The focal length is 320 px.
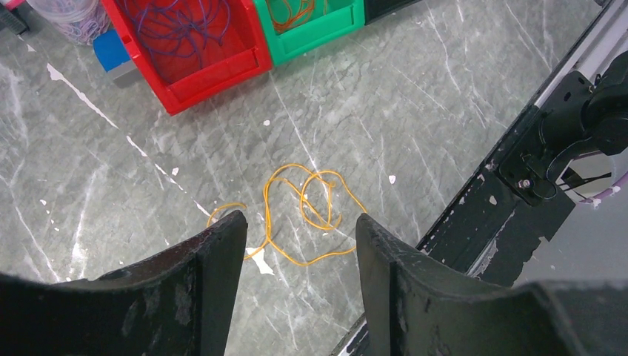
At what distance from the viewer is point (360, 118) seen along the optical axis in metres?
0.384

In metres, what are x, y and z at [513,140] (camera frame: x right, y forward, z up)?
(0.260, 0.411, 0.051)

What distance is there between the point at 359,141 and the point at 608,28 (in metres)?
0.426

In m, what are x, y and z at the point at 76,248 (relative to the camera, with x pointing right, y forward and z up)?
(-0.236, 0.315, -0.069)

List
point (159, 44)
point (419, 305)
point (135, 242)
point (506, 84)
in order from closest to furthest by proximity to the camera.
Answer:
point (419, 305)
point (135, 242)
point (159, 44)
point (506, 84)

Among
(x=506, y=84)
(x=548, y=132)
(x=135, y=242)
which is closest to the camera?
(x=135, y=242)

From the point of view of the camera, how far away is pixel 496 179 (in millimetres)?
400

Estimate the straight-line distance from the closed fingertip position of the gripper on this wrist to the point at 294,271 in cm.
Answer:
21.3

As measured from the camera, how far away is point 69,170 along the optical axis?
32.4cm

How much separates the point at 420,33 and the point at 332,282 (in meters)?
0.332

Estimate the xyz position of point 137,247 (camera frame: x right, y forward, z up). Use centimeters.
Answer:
(-18.0, 32.4, -6.9)

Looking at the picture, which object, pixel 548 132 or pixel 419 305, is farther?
pixel 548 132

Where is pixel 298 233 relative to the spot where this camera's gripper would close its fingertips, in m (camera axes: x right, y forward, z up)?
(-0.010, 0.203, -0.041)

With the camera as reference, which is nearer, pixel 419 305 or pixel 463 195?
pixel 419 305

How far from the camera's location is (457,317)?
4.8cm

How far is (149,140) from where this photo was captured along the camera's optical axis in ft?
1.120

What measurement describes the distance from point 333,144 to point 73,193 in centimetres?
27.8

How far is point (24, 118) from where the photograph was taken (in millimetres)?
325

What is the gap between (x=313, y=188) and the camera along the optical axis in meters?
0.362

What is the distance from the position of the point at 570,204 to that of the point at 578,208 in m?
0.013

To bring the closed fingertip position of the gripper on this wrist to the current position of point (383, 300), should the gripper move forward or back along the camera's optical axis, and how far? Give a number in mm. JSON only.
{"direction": "back", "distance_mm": 59}

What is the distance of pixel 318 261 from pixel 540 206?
0.292 meters

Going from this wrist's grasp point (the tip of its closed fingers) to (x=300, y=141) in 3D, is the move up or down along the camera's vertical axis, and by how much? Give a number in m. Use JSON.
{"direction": "up", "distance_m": 0.062}

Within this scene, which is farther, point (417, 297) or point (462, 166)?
point (462, 166)

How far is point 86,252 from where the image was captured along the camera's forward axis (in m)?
0.316

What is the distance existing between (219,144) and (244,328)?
197 mm

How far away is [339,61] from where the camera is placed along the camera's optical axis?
0.390m
